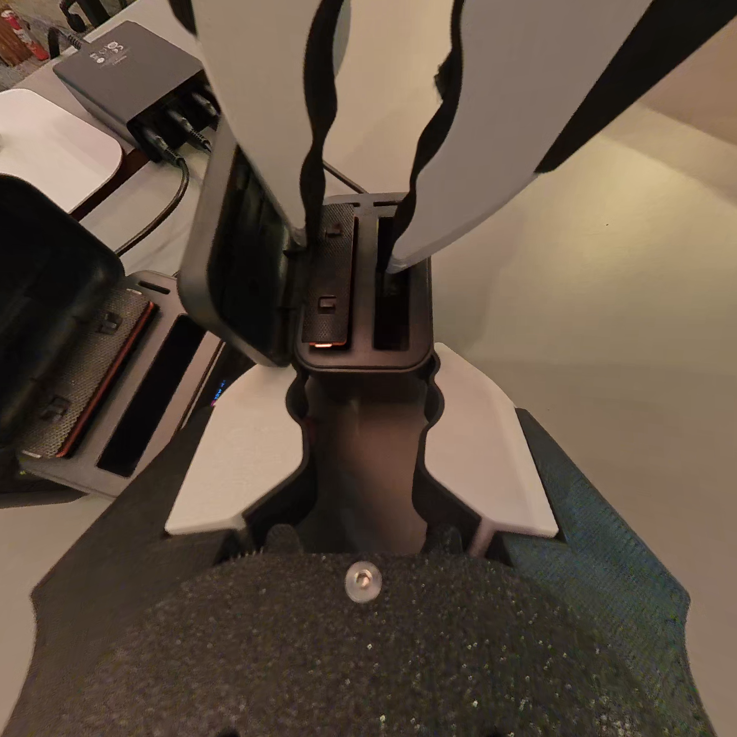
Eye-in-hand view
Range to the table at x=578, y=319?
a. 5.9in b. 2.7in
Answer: a
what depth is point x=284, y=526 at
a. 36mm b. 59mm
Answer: b
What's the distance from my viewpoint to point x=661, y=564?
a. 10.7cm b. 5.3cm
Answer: a
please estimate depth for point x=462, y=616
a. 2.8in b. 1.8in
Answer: b
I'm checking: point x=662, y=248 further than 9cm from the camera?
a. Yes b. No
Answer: a
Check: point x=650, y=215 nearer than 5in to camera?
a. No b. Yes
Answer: a
